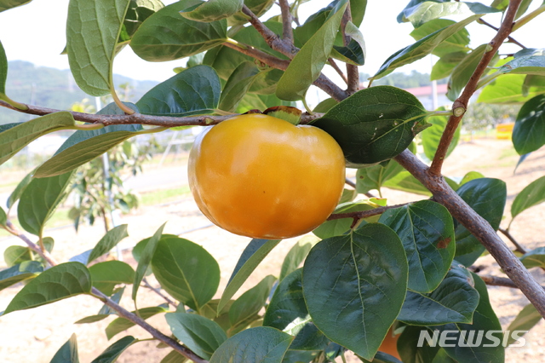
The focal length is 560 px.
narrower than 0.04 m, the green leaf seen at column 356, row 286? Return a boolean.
false
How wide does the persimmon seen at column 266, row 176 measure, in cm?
8.3 cm
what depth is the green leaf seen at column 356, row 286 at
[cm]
32.3 cm
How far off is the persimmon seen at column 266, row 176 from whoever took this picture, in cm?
29.6 cm
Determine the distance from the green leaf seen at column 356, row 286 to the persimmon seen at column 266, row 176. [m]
0.085 m
